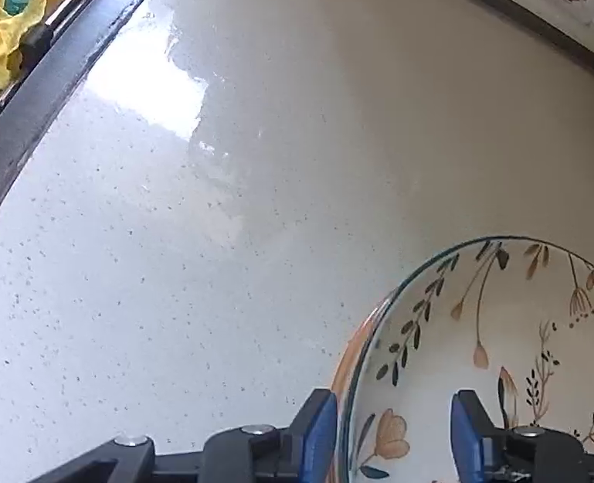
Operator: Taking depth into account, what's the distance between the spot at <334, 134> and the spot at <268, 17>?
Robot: About 7.9 cm, straight-line.
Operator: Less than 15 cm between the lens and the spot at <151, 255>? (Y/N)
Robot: N.
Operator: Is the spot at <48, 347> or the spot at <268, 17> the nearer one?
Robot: The spot at <48, 347> is closest.
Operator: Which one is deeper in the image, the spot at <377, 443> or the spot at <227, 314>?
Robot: The spot at <227, 314>, I'd say.
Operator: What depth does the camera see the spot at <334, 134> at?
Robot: Its depth is about 27.9 cm.
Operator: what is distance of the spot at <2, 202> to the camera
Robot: The spot at <2, 202> sits about 21.5 cm away.
